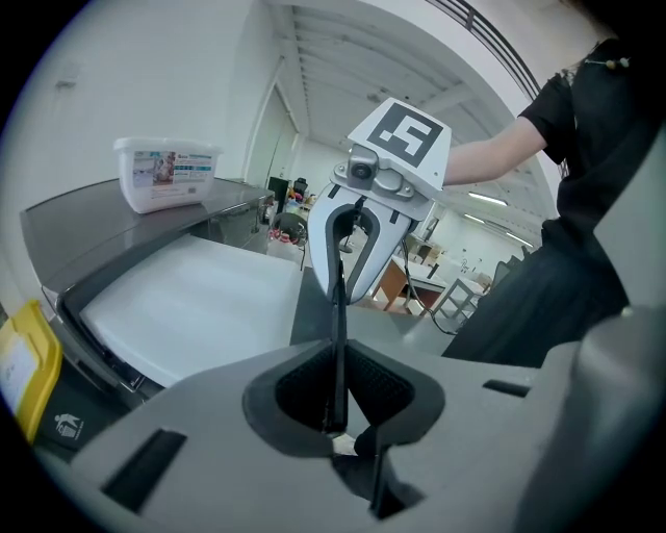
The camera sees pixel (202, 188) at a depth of 194 mm.
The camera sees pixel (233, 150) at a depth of 1264 mm.
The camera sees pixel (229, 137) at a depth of 1095 mm.
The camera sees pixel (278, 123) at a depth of 2285 mm.
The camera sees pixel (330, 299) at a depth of 136 mm.
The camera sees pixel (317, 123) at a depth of 3234 mm.
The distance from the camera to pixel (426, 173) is 107 mm.
